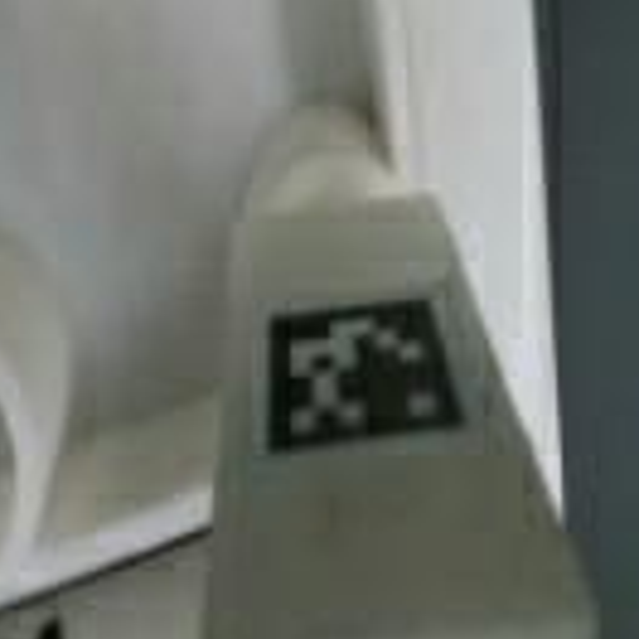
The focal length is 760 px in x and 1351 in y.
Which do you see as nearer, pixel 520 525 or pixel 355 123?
pixel 520 525

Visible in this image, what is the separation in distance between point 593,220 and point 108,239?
103 mm

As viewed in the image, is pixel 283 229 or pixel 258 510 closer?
pixel 258 510

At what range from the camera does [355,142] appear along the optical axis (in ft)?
0.469

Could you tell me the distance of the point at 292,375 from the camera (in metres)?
0.090

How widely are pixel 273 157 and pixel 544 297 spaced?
54 mm

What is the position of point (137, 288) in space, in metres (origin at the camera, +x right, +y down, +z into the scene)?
(-0.038, -0.004, 0.160)

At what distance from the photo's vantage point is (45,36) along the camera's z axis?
0.488 ft

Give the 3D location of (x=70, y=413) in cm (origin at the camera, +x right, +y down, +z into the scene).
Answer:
(-5.2, 1.1, 16.3)

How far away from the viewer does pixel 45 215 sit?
6.12 inches

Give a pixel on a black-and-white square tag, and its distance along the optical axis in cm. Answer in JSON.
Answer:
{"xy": [380, 438], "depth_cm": 8.1}

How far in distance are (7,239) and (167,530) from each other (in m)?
0.047

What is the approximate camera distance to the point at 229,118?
15.4 cm

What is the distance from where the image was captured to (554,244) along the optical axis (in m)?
0.166

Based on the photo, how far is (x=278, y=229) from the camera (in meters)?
0.117

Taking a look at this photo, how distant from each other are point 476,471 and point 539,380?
0.219ft

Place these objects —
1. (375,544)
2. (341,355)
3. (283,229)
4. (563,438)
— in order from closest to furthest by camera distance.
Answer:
(375,544) < (341,355) < (283,229) < (563,438)

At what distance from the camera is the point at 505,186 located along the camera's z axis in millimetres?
131
